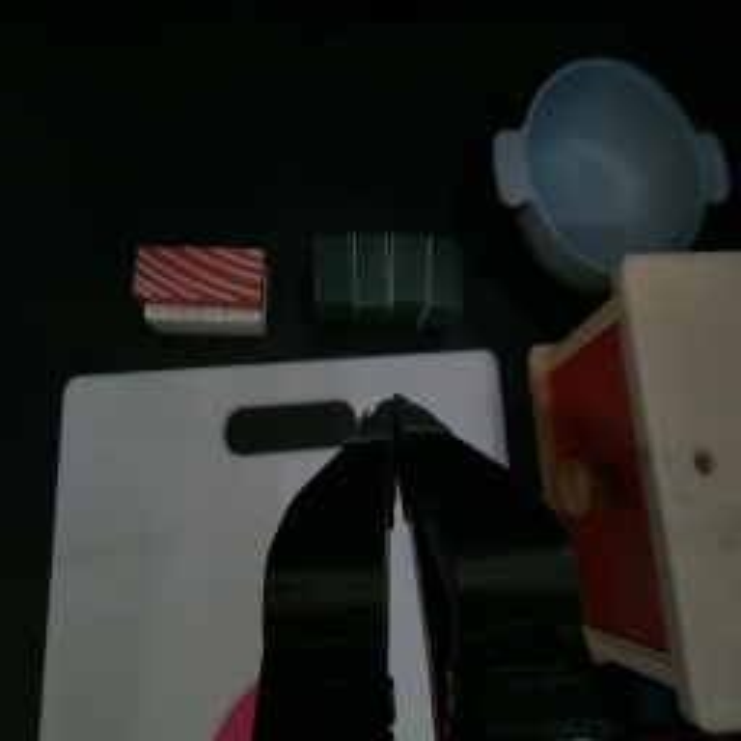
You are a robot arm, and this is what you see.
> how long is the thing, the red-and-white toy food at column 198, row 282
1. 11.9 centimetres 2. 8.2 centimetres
2
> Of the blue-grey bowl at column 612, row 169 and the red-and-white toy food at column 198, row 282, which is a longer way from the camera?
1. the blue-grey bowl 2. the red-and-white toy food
1
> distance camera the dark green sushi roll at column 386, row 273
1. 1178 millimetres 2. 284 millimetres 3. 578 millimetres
2
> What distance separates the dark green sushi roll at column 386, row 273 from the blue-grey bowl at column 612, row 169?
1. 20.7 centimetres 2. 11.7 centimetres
1
